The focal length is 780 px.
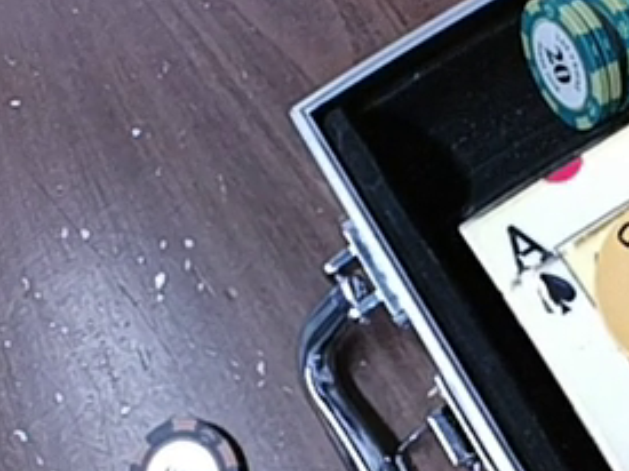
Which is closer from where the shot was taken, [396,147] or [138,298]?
[396,147]

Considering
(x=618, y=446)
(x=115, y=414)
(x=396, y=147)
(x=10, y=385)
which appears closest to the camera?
(x=618, y=446)

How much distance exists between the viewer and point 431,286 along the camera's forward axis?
187mm

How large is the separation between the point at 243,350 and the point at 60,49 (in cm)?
16.7

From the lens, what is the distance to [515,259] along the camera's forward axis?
7.54 inches

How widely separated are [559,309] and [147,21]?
0.206 metres

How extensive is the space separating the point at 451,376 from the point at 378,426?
0.143 feet

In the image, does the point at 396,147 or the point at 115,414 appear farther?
the point at 115,414

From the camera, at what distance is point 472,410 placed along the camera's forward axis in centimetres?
17.5

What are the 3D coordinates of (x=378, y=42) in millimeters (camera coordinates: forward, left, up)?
(261, -21, 67)

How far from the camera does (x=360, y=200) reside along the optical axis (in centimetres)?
20.6

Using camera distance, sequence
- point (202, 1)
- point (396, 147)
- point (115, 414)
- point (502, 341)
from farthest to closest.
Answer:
point (202, 1) > point (115, 414) > point (396, 147) > point (502, 341)

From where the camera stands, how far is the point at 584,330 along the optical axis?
0.179 metres

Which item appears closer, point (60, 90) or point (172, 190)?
point (172, 190)

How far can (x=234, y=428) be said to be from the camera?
0.753 ft

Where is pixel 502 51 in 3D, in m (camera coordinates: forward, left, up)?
(0.222, -0.054, 0.055)

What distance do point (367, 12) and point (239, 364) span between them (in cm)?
12.9

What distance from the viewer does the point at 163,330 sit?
0.250 meters

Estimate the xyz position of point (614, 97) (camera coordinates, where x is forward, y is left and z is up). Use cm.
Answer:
(19.4, -7.8, 3.8)

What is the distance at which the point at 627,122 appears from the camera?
0.200m

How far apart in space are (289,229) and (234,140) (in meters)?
0.042

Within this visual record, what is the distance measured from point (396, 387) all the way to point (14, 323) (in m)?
0.148

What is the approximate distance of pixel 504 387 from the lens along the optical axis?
0.171 meters
